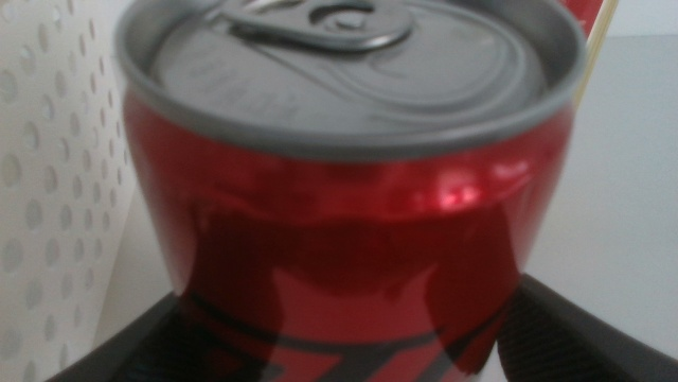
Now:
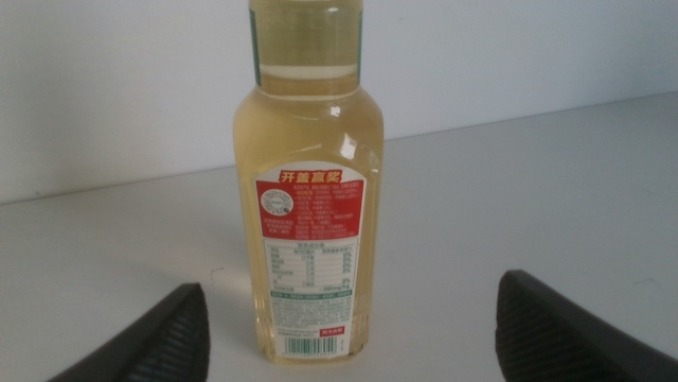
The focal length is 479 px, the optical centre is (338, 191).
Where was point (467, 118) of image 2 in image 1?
[658, 28]
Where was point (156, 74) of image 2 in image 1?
out of view
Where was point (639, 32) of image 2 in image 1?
out of view
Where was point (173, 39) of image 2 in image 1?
out of view
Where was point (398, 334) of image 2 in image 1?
[580, 212]
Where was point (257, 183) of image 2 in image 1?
out of view
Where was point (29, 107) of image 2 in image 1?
out of view
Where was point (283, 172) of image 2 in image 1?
out of view
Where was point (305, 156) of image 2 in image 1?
out of view
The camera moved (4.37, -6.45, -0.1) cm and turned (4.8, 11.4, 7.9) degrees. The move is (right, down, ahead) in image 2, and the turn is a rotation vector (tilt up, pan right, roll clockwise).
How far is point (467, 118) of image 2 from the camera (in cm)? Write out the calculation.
Same point in image 1: (658, 28)
Lens distortion: small
Corrected for the turn = (658, 28) rotated by (-4.8, -11.4, -7.9) degrees = (510, 54)
Disparity in y = 54 - 118 = -64 px
Pixels from centre = 54 - 191 = -137 px
Depth = (focal length * move down - pixels from centre * move ahead) / disparity = (479 * (-6.45) - (-137) * (-0.1)) / (-64) = (-3089.55 - 13.7) / (-64) = -3103.25 / (-64) = 48.5 cm
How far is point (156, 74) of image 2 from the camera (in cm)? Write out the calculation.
Same point in image 1: out of view, so can't triangulate
Depth ~ 36.4 cm
